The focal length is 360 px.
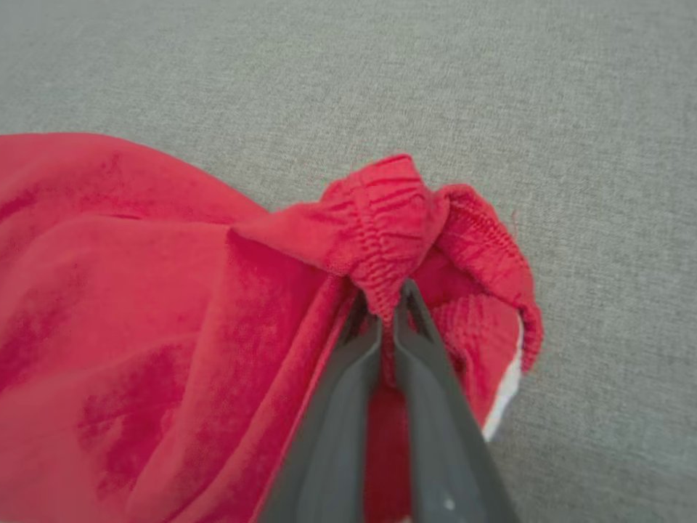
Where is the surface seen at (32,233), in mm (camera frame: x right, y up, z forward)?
(-140, 12, 163)

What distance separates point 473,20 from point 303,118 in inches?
4.20

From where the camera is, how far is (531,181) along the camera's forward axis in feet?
0.458

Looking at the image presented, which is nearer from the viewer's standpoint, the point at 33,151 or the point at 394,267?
the point at 394,267

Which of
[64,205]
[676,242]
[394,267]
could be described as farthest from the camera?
[64,205]

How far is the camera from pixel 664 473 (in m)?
0.098

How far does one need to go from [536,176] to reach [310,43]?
0.482 ft

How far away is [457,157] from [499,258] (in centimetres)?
6.4

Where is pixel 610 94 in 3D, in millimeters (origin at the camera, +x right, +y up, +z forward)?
(116, 74, 147)

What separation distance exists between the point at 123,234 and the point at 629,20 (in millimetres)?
259

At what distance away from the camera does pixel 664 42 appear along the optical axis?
0.504ft

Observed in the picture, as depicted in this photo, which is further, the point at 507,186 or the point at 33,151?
the point at 33,151

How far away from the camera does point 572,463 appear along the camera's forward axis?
0.345 ft

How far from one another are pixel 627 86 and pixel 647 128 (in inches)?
0.99

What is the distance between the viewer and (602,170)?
135 millimetres

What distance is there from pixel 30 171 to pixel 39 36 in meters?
0.203

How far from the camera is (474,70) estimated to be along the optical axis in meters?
0.169

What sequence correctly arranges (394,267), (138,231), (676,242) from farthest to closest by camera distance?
(138,231), (676,242), (394,267)

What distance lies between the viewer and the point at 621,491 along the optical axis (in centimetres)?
10.0

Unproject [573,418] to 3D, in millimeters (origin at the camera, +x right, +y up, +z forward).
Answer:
(72, -51, 109)

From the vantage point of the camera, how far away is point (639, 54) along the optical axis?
153mm

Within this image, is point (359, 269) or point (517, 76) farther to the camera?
point (517, 76)

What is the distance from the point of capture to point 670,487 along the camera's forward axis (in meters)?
0.097
